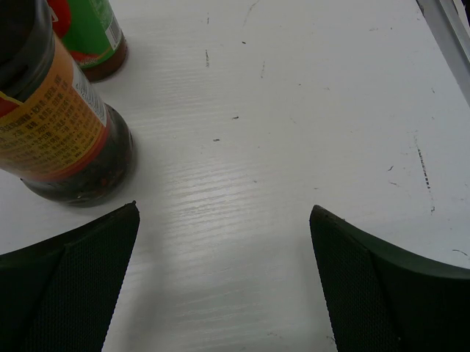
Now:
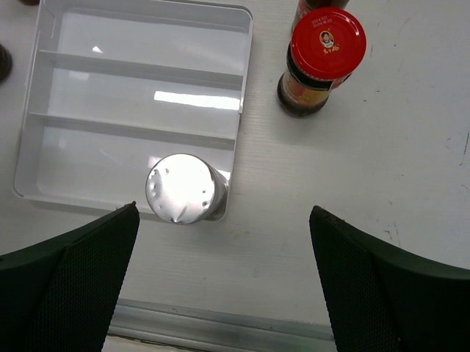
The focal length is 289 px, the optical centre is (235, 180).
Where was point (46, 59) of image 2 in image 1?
out of view
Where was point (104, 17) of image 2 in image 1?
out of view
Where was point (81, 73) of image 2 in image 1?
out of view
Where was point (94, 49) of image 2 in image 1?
out of view
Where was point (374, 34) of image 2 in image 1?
[205, 35]
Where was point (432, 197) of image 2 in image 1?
hidden
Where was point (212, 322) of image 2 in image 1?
out of view
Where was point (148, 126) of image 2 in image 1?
out of view
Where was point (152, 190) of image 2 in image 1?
out of view
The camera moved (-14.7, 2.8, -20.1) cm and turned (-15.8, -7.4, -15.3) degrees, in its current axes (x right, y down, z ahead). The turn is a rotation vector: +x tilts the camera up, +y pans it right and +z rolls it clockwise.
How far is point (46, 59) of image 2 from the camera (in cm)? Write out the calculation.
In image 1: out of view, so can't triangulate
Estimated depth ≈ 37.5 cm
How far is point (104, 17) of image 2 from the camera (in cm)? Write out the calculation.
In image 1: out of view, so can't triangulate
Estimated depth ≈ 39.1 cm
